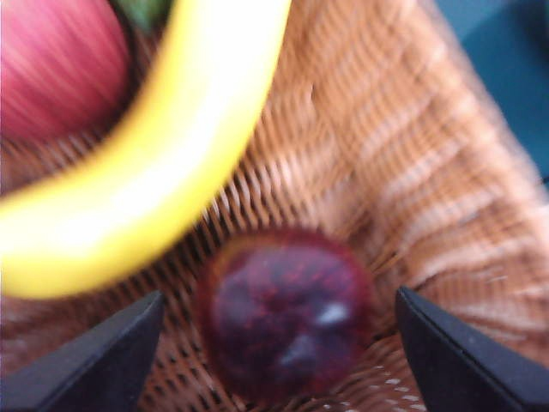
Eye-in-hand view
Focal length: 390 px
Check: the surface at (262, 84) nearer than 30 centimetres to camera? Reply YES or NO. YES
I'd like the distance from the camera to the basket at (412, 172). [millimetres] approx. 157 millimetres
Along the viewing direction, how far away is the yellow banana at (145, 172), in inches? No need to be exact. approx. 5 inches
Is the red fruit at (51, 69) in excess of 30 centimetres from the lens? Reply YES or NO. NO
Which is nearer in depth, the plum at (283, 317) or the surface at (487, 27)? the plum at (283, 317)
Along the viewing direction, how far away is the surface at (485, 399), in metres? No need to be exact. approx. 0.08 metres
